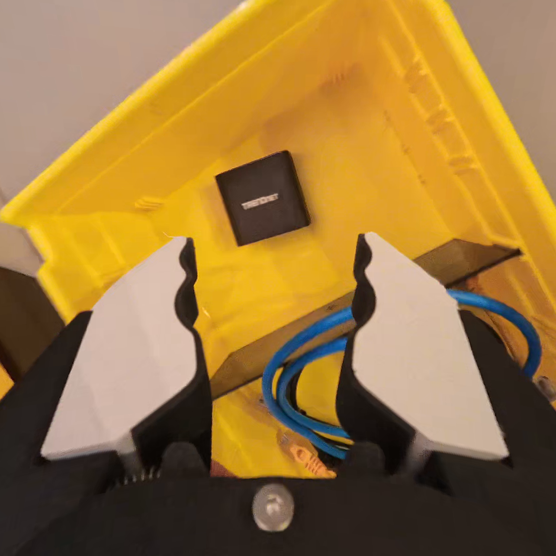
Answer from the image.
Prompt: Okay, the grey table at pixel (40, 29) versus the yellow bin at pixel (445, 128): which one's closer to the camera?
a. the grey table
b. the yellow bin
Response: b

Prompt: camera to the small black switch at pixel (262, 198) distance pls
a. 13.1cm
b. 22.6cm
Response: b

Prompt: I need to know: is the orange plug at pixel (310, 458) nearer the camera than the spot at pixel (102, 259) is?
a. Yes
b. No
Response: b

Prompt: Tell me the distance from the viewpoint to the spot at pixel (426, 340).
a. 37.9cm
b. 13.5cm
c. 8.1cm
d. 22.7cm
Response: c

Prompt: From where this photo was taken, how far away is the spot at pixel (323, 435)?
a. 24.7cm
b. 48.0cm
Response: a

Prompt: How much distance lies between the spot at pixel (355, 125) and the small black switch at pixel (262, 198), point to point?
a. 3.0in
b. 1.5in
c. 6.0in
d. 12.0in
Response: a

